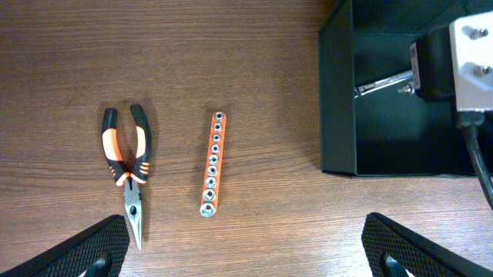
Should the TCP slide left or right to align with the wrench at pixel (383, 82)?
Confirmed: right.

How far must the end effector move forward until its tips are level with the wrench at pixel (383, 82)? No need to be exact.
It's 24 centimeters.

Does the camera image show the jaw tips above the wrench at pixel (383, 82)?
No.

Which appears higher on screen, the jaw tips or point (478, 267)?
The jaw tips are higher in the picture.

